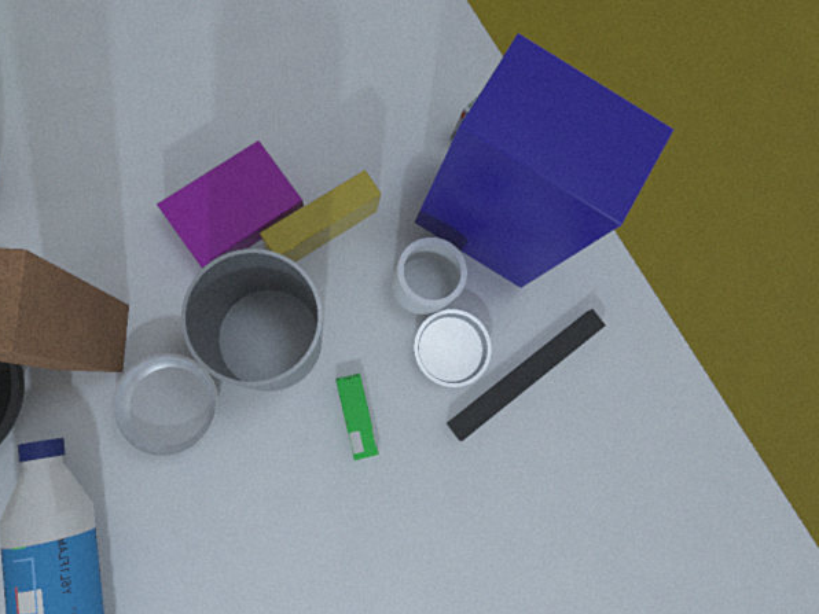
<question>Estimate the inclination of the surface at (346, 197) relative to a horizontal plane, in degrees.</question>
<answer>0 deg.</answer>
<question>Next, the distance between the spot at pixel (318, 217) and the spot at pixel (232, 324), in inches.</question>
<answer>4.5 in.</answer>
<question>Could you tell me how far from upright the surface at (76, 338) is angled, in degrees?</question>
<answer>0 deg.</answer>
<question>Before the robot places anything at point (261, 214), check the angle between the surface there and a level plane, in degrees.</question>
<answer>1 deg.</answer>
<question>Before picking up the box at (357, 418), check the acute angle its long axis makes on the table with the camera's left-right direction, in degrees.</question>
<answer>76 deg.</answer>
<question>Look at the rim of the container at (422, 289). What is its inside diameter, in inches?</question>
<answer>1.8 in.</answer>
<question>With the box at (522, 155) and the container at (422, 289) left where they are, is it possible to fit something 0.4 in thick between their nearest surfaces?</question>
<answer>Yep.</answer>
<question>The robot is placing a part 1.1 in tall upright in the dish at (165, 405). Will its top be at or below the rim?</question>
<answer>Nope.</answer>
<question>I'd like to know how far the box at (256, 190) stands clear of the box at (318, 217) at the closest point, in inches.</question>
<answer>0.3 in.</answer>
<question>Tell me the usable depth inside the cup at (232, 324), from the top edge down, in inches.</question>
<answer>4.6 in.</answer>
